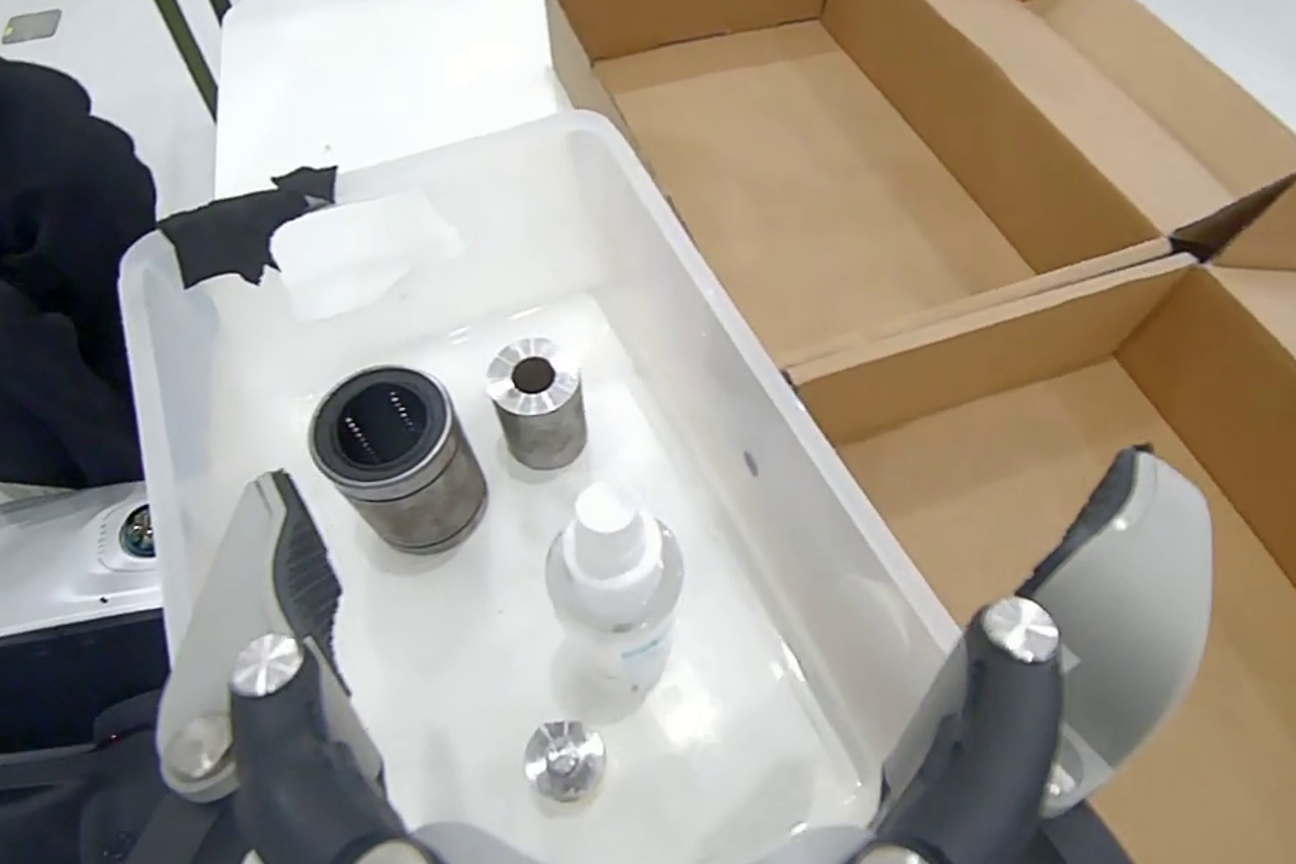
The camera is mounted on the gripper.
Comparing how far the small white plastic bottle and the dark cylindrical bearing are from the camera, the nearer is the small white plastic bottle.
The real-world length of the dark cylindrical bearing comes to approximately 78 mm.
For the dark cylindrical bearing, the width is 46 mm.
A gripper closing on the little round metal cap needs an opening of about 25 mm.
